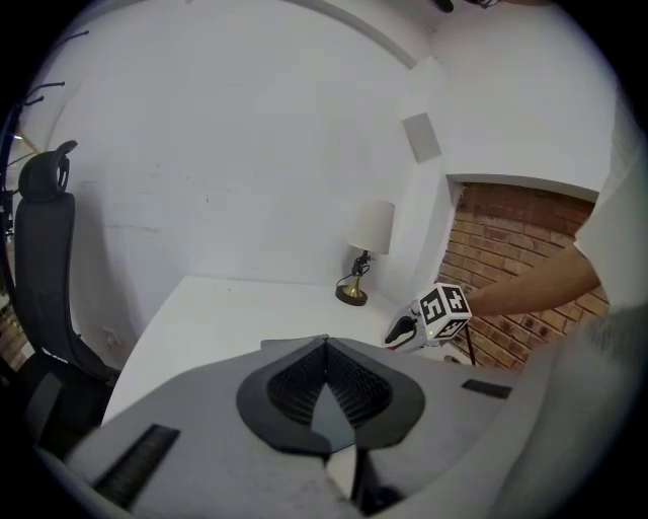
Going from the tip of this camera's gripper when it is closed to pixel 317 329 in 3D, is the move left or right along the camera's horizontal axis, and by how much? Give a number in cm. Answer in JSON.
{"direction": "left", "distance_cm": 2.8}

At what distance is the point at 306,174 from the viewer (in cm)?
51.0

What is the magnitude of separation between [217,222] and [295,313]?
1.277 feet

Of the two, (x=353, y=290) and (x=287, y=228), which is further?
(x=353, y=290)

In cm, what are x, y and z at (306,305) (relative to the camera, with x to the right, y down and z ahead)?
(-6.1, 15.2, 47.8)

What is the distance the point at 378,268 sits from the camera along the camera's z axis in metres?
0.776

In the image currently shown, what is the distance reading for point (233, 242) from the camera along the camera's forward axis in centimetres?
47.8

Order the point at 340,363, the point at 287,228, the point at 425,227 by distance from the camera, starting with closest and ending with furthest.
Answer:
the point at 340,363 < the point at 287,228 < the point at 425,227

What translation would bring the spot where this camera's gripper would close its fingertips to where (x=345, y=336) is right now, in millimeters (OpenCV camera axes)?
(45, 148, 260)

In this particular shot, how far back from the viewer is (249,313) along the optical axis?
36.2cm

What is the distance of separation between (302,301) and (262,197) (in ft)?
1.235

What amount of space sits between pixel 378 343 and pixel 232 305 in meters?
0.406

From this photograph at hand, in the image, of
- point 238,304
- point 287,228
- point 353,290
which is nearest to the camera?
point 238,304

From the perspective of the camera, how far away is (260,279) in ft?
1.805

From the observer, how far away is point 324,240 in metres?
0.611

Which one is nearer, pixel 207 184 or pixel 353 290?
pixel 207 184

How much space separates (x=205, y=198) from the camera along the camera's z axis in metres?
0.401

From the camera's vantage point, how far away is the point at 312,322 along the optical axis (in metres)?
0.398

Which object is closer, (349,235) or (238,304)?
(238,304)

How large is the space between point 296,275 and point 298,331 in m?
0.284

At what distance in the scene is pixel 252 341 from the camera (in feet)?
0.916

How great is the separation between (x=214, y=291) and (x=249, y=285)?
124 mm

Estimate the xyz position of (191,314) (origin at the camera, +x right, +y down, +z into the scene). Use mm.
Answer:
(-315, 133, 282)

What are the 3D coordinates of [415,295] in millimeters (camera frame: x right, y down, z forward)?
(481, 198, 734)

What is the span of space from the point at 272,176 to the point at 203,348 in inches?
20.26

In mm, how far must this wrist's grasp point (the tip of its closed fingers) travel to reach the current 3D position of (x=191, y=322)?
349

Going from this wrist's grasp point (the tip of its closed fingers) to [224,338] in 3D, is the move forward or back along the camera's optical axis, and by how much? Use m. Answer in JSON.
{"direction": "forward", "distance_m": 0.151}
